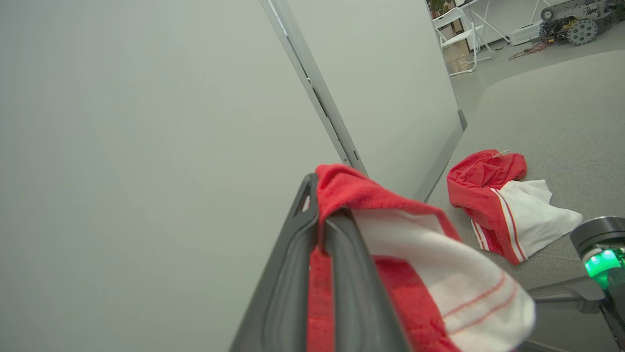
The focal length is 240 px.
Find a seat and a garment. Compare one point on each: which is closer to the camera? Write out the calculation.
Seat: at (454, 13), depth ≈ 257.6 cm
Garment: at (517, 224), depth ≈ 40.3 cm
Comparison: 40.3 < 257.6
Answer: garment
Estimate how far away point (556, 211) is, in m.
0.402
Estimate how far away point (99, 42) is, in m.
0.376
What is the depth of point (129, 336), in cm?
38.9
